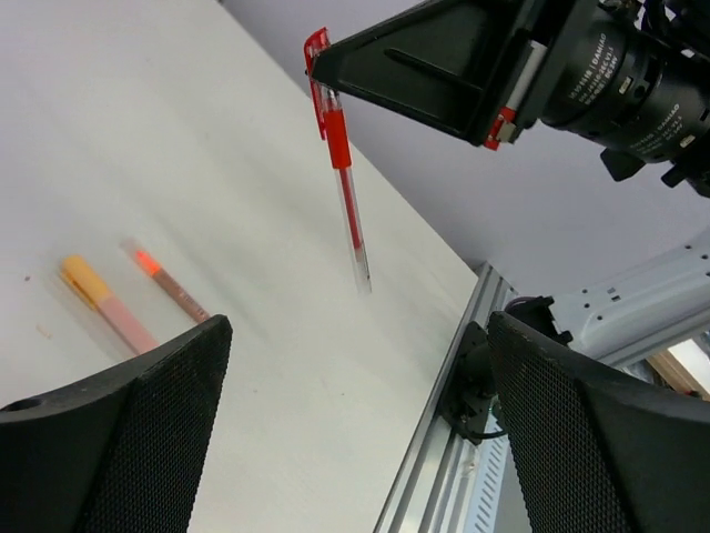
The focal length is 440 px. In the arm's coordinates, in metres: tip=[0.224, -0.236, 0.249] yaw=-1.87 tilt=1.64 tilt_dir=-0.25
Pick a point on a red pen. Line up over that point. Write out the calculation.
Red pen: at (326, 100)
Where the gripper would land: (151, 503)
Error right in the image ~ -0.028 m, after correcting for the viewing angle (in raw pixels, the point is right of the landing spot)
Error up in the image ~ 0.113 m
Image right, in the arm's axes = (cos(yaw), sin(yaw)) = (cos(-1.87), sin(-1.87)) = (-0.295, -0.956)
Image up, in the arm's axes = (-sin(yaw), cos(yaw)) = (0.956, -0.295)
Move = error right * image right + error up * image up = -0.028 * (-0.295, -0.956) + 0.113 * (0.956, -0.295) = (0.116, -0.007) m
Goal = tip + move = (0.224, -0.236) + (0.116, -0.007) = (0.340, -0.243) m
Length of the move = sqrt(0.116**2 + (-0.007)**2) = 0.116 m
Lined up before the move (within 0.02 m)? 0.116 >= 0.02, so no
